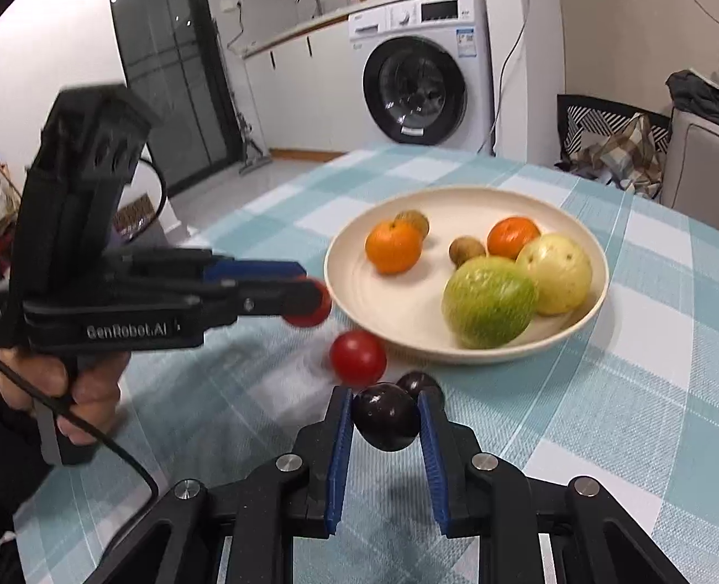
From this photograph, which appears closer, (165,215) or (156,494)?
(156,494)

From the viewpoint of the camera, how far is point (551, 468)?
12.1cm

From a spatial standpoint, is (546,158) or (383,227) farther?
(546,158)

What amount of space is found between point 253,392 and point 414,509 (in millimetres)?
117

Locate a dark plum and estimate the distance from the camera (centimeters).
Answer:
(386,415), 10.7 centimeters

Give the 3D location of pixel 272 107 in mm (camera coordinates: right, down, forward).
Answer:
(-598, -1245, 1991)

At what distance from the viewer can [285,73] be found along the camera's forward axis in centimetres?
170.5

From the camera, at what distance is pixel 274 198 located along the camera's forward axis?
1.429ft

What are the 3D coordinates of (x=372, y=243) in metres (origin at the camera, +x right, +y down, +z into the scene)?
(0.009, -0.034, 0.235)

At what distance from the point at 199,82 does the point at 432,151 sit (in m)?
2.204

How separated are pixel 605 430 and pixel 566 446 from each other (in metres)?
0.025

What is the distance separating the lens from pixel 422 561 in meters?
0.104

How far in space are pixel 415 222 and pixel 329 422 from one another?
0.628 feet

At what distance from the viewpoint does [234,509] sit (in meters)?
0.067

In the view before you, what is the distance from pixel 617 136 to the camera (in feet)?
3.242

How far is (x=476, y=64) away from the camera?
90.6 centimetres

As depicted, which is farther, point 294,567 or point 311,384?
point 311,384

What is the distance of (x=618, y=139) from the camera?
38.73 inches
